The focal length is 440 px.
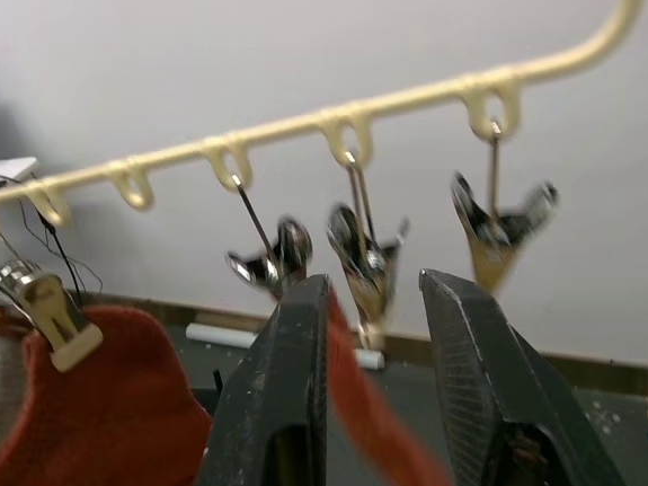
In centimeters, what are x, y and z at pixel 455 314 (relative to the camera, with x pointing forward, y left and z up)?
(7.9, -2.4, -1.3)

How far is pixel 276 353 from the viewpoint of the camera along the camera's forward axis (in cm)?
7.1

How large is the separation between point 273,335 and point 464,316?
0.109 feet

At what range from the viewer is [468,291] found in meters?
0.082

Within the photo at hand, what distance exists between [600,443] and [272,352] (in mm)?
49

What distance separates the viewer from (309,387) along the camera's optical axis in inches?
2.56

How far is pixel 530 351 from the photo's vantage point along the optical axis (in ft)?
0.225

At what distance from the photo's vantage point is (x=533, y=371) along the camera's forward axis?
65mm

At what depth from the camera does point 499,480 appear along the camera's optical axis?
0.065 meters

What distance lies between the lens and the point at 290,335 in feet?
0.243

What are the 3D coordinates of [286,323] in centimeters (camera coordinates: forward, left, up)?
(7.7, 0.6, -1.4)

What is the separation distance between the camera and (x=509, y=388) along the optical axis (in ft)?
0.206

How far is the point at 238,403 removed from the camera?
0.213 ft

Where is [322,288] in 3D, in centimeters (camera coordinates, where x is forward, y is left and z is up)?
(9.3, 0.0, -0.9)
